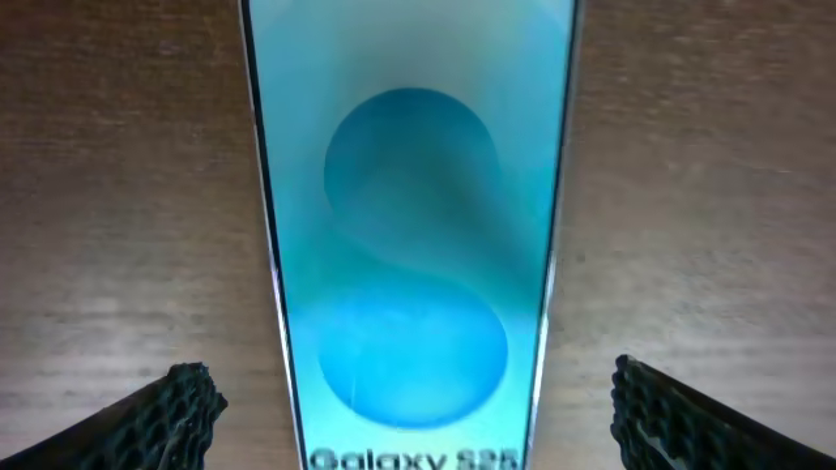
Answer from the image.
Before approaching the phone seen at <412, 222>, how far must I move horizontally and vertically to be lined up, in mm? Answer: left by 1 mm / up by 29 mm
How far away does the phone seen at <412, 222> sit from the point where this was shot, in mm? Answer: 104 mm
